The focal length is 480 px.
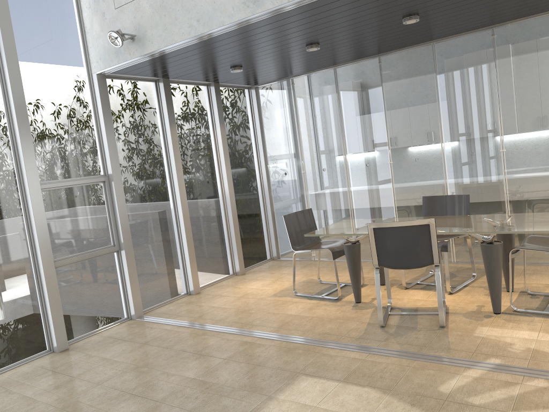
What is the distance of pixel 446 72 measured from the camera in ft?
18.4

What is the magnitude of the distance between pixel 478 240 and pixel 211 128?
3.73 meters

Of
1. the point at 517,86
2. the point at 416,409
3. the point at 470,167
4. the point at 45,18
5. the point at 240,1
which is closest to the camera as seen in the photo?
the point at 416,409

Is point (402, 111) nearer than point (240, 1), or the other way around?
point (240, 1)

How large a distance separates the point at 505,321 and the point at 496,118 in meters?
2.49

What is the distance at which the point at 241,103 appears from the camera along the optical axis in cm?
711

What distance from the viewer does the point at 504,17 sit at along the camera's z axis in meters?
4.92

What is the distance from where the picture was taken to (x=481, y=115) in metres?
5.45

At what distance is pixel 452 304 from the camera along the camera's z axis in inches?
175

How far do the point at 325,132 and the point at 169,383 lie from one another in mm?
4171

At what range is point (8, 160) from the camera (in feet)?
14.3

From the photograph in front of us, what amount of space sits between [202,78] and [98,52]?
144 cm

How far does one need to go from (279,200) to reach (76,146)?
3.24 m

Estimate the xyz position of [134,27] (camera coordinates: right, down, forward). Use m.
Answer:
(-1.34, -1.71, 4.56)

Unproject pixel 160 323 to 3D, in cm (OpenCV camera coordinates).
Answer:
(-120, 124, 502)

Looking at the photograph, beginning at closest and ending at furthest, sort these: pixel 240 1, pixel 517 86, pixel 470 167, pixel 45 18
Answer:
1. pixel 240 1
2. pixel 45 18
3. pixel 517 86
4. pixel 470 167

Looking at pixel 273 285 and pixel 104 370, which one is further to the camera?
pixel 273 285

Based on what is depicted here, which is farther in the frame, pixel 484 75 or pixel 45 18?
pixel 484 75

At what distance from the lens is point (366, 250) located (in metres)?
6.57

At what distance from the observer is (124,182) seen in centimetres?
536

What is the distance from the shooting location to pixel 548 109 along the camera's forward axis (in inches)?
200

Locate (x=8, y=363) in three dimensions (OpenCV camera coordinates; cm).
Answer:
(-239, 141, 427)

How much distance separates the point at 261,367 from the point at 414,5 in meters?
3.24
